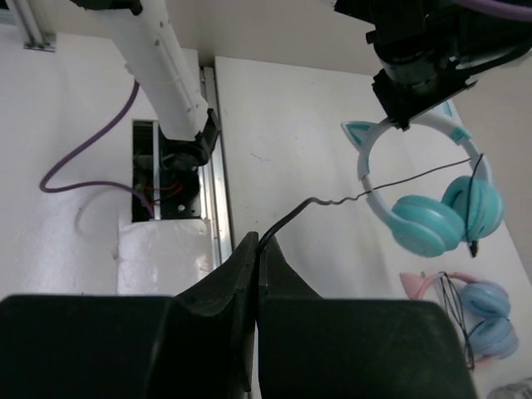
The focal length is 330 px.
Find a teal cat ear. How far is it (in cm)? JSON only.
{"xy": [357, 130], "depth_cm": 43.5}
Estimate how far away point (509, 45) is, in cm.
26.2
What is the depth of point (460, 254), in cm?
72.9
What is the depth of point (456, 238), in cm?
39.8
